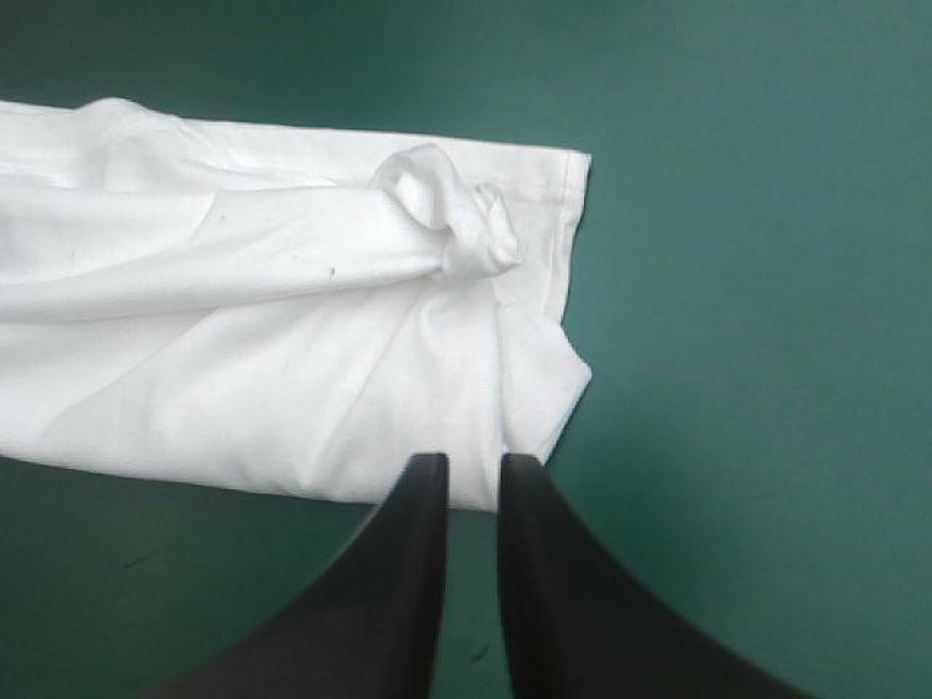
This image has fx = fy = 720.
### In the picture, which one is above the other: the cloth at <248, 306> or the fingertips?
the cloth at <248, 306>

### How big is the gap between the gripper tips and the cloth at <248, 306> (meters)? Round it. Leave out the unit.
0.20

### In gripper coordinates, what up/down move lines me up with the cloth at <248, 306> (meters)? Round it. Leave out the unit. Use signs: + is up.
-0.03

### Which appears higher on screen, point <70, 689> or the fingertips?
the fingertips

